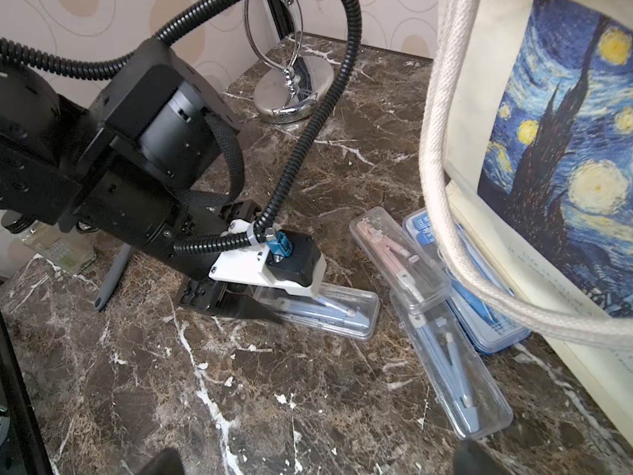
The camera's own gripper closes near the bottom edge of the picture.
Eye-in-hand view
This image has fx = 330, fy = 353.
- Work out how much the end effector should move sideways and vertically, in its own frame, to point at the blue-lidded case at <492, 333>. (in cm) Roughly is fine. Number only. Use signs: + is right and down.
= [+15, +9]
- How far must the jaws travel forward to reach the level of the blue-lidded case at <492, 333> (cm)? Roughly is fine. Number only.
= 17
